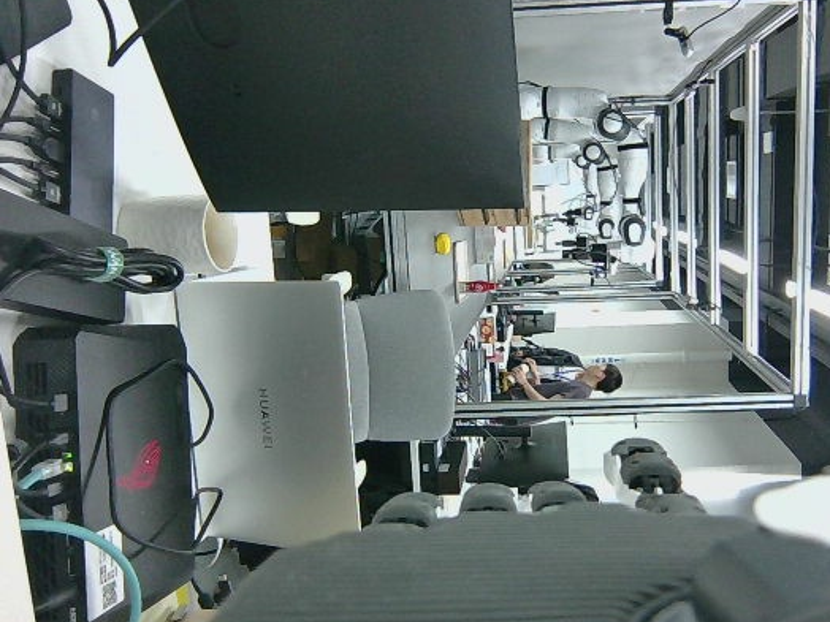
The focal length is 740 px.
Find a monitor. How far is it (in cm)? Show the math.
Location: (349, 68)
Endpoints: (162, 85), (515, 70)
Span in pixels = √((515 − 162)² + (85 − 70)²) = 353 px
True span ≈ 32.7 cm
Depth = focal length × true span ÷ span in pixels = 740 × 32.7 ÷ 353 = 68.5 cm
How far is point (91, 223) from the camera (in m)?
0.667
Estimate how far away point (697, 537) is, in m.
0.098
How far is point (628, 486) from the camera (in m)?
0.218
